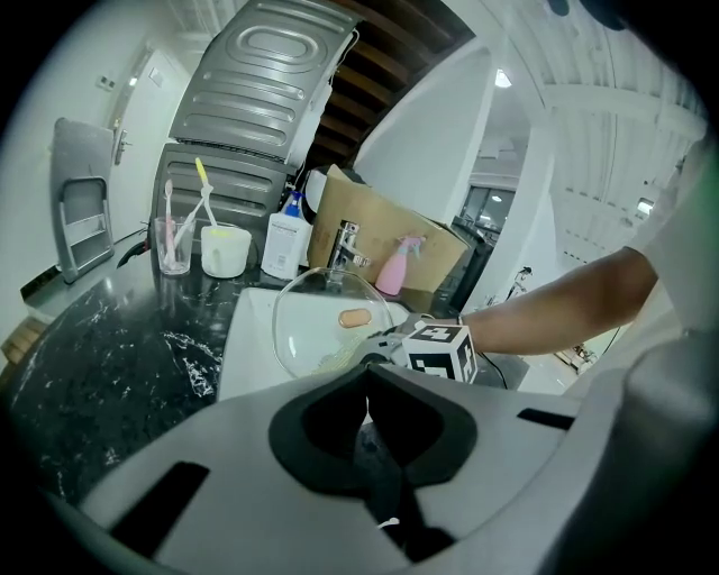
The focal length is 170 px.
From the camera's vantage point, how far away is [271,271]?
0.374 metres

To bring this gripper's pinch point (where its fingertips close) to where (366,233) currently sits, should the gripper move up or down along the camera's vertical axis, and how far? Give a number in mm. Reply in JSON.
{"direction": "up", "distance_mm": 208}

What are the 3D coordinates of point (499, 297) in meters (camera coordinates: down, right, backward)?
(0.108, 1.148, -1.191)

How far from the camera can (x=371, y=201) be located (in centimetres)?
46.0

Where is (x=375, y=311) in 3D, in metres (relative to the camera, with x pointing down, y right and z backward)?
(0.077, 0.039, -0.471)

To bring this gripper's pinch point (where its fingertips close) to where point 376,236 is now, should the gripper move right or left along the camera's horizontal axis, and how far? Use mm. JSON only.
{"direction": "right", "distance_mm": 38}

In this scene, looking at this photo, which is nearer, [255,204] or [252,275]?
[252,275]

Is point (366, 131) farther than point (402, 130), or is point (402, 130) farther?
point (366, 131)

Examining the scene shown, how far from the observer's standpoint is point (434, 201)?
93.9 centimetres

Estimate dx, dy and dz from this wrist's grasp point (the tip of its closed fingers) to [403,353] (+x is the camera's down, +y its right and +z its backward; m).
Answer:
(0.033, 0.044, -0.089)

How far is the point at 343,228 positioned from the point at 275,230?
0.537 ft

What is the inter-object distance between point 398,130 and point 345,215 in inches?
62.04

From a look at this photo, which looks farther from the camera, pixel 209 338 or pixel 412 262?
pixel 412 262

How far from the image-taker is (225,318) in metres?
0.205

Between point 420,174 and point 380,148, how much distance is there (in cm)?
90.2

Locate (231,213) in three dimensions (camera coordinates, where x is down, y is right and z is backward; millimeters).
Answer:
(-260, -480, -511)

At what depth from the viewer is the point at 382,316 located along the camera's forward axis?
471mm

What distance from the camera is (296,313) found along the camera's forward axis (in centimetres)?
35.5

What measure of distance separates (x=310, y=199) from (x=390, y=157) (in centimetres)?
88.4

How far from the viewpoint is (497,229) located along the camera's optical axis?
4211 millimetres

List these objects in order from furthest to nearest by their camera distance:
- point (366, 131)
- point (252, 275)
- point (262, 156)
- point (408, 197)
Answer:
point (366, 131) → point (408, 197) → point (262, 156) → point (252, 275)

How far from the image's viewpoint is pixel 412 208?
1.086 m

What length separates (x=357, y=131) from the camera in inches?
62.37

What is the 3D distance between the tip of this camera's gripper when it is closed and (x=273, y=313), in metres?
0.266

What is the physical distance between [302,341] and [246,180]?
23.44 inches

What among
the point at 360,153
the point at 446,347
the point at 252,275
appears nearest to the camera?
the point at 446,347

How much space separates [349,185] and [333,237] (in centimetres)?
19.0
